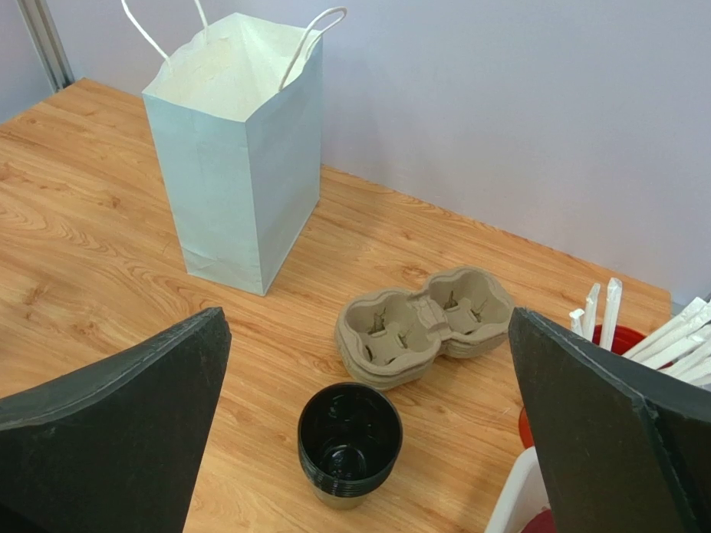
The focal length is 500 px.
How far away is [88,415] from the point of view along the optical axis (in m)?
0.08

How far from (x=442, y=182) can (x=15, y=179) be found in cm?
65.3

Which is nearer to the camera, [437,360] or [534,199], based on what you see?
[437,360]

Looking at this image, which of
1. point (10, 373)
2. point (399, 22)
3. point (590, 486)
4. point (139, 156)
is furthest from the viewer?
point (139, 156)

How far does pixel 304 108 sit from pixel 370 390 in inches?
12.87

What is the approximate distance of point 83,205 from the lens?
74.0 cm

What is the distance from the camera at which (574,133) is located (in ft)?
2.06

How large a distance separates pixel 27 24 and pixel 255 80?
1.864 feet

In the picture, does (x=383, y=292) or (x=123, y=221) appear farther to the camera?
(x=123, y=221)

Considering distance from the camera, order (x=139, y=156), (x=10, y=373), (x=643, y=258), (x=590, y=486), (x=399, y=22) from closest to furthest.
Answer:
(x=590, y=486)
(x=10, y=373)
(x=399, y=22)
(x=643, y=258)
(x=139, y=156)

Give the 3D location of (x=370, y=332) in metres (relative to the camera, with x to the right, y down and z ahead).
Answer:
(0.019, 0.079, 0.593)

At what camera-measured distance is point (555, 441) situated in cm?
11.4

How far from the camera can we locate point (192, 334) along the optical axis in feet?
0.40

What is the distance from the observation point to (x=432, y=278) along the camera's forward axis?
0.61 meters

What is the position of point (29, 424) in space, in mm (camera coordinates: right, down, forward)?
(-44, 21, 68)

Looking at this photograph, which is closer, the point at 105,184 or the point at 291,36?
the point at 291,36

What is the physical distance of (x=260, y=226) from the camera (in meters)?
0.57

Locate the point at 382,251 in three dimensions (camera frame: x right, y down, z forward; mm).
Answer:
(40, -23, 732)

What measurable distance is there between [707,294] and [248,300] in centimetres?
65.8

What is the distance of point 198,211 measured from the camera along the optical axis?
56.8 cm

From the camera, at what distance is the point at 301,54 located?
54.5 centimetres

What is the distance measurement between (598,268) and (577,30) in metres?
0.36

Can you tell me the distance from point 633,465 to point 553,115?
2.055ft
